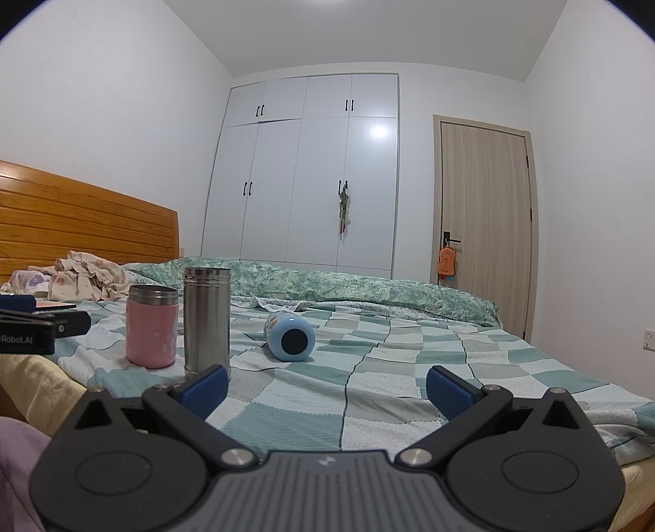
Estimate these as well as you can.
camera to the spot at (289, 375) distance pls 0.38 m
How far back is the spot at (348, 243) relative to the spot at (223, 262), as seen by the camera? 0.86 m
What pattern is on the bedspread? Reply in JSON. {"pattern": "checked"}
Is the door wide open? No, it's closed.
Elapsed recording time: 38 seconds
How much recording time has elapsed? The elapsed recording time is 38 seconds.
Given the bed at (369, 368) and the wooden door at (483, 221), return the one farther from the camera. the wooden door
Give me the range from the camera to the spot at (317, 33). 1.94 m
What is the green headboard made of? The headboard is brown, apparently wood.
